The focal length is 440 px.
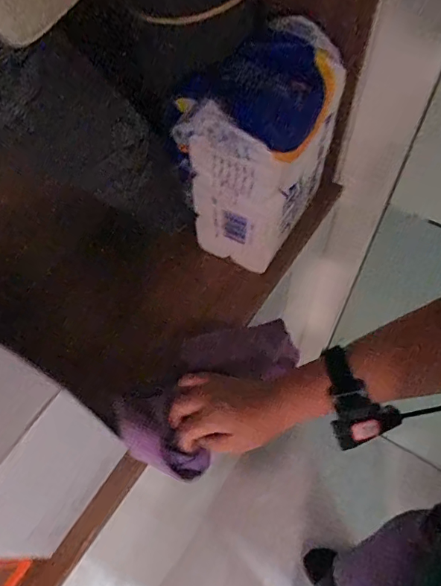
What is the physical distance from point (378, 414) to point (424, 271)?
12.69 inches

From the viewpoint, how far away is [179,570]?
110.7 centimetres

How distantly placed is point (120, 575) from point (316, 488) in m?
0.579

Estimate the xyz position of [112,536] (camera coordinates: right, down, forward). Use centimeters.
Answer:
(-28.0, 62.9, 108.9)

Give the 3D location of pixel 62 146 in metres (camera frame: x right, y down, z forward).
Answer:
(-0.164, -0.152, 0.466)

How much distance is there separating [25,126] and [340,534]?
124.6cm

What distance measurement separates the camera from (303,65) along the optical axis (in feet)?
1.564

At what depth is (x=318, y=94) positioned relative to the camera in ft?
1.617

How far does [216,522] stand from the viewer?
3.861 ft

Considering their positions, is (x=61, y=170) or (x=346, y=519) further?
(x=346, y=519)

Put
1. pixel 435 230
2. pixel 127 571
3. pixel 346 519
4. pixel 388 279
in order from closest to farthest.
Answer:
pixel 435 230 < pixel 388 279 < pixel 127 571 < pixel 346 519

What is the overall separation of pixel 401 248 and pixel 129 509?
3.069ft

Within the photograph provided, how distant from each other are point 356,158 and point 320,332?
1.408ft

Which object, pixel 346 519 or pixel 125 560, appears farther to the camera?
pixel 346 519

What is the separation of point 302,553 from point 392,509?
28.7cm

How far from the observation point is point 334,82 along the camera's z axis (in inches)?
19.70

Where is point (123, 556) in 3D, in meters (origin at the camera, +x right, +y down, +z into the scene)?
(-0.250, 0.680, 1.085)

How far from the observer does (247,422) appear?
452mm

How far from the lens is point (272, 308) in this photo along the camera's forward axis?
936 mm

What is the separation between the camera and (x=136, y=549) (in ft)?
3.607

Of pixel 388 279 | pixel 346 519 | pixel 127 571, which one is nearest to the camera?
pixel 388 279

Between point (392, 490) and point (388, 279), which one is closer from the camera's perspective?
point (388, 279)

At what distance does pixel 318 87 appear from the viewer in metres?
0.491
